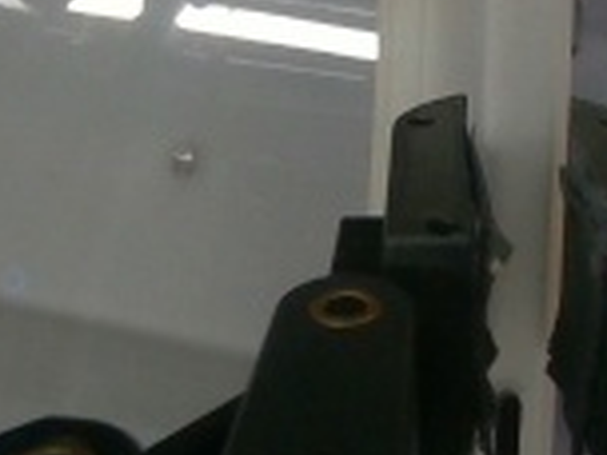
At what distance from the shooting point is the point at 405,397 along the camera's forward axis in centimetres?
6.3

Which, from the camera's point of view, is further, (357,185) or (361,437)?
(357,185)

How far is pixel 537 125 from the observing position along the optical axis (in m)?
0.09

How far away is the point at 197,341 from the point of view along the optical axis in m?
0.23

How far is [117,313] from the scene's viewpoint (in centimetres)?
23.3

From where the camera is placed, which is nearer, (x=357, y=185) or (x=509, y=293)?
(x=509, y=293)

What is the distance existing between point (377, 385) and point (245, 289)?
16.1 cm

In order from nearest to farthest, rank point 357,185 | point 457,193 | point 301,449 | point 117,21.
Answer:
point 301,449 < point 457,193 < point 357,185 < point 117,21

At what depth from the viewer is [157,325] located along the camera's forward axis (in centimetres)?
22.9

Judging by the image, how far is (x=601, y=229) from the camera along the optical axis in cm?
7.6

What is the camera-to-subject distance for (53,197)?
0.24m

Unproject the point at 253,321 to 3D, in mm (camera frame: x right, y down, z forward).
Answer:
(-12, 23, 223)

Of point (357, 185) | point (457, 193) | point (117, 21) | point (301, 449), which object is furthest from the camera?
point (117, 21)

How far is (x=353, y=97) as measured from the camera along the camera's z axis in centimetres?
22.4

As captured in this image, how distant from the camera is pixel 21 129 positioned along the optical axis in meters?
0.25

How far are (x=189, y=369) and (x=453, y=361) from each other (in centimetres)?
15.4

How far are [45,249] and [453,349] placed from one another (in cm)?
17.9

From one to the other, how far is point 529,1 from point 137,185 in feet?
0.55

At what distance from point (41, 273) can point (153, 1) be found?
0.08m

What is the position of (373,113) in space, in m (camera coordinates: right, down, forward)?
(0.016, -0.026, 0.200)

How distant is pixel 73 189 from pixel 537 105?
0.17 meters

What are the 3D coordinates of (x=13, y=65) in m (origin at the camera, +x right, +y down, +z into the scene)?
(-0.079, -0.045, 0.249)

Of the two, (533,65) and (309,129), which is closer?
(533,65)
